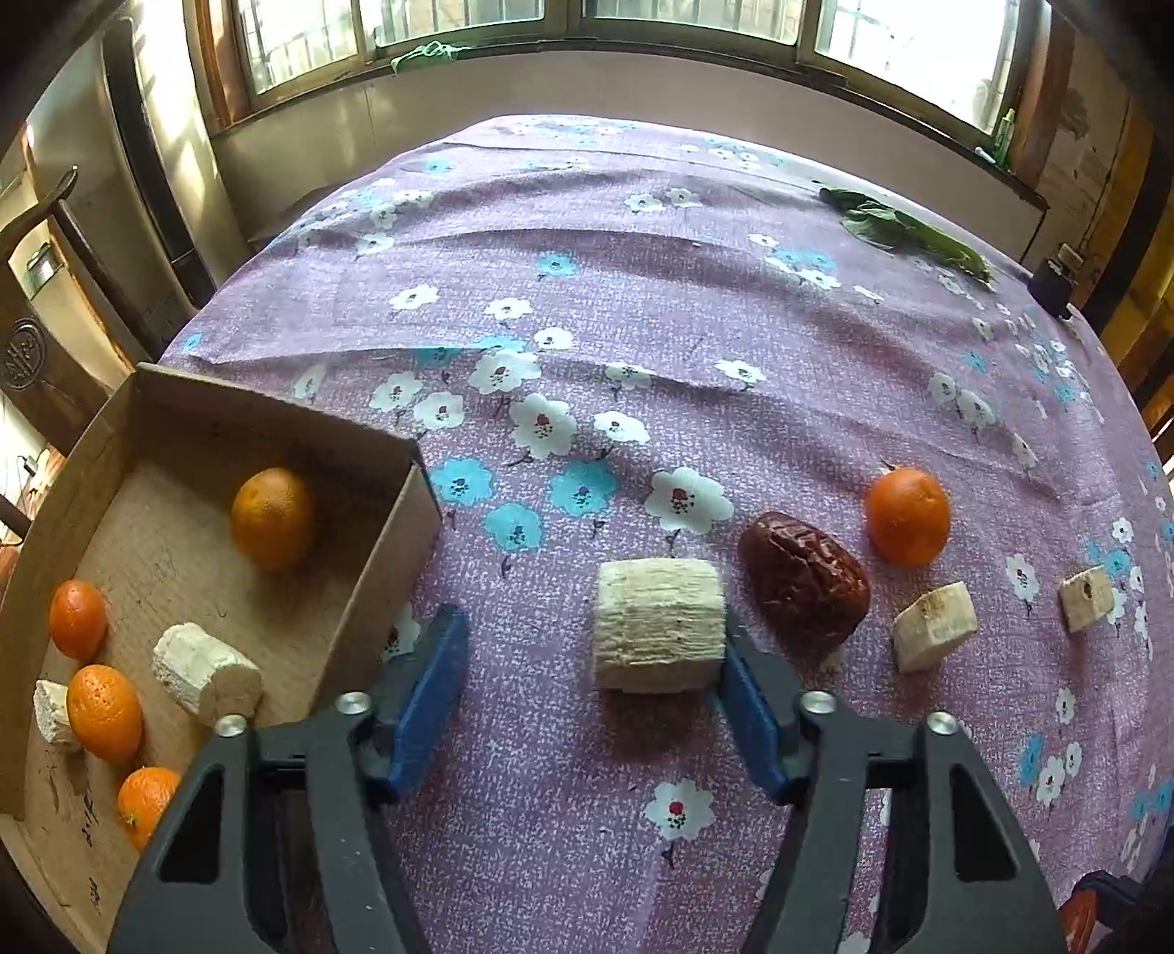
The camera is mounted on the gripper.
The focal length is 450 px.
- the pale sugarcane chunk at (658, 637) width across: 3.0 cm
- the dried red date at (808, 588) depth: 11.0 cm
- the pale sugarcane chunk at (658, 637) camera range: 9.8 cm
